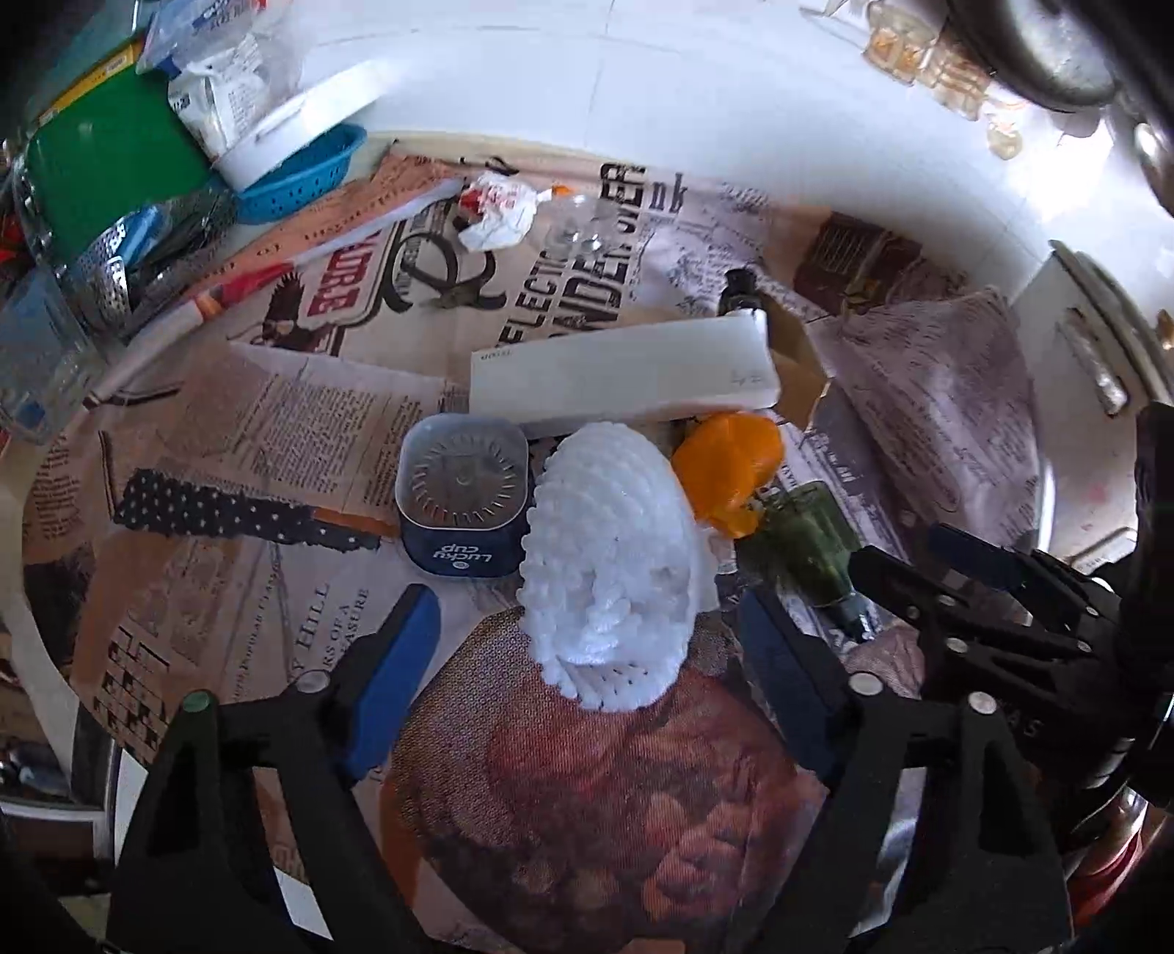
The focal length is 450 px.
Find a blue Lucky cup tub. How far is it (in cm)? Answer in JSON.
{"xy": [463, 503], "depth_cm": 16.7}
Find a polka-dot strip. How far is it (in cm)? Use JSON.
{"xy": [235, 514], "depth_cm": 18.0}
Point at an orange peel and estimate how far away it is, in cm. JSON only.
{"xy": [727, 463], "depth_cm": 19.0}
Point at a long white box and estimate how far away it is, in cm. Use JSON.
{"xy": [624, 375], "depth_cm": 21.0}
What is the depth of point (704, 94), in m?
0.277
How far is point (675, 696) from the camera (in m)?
0.177
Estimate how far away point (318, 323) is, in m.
0.249
